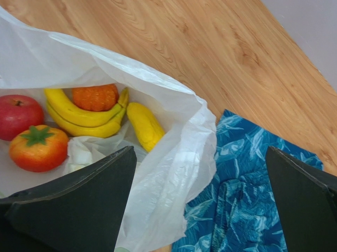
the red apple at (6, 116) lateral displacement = Left by 31 cm.
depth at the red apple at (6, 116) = 35 cm.
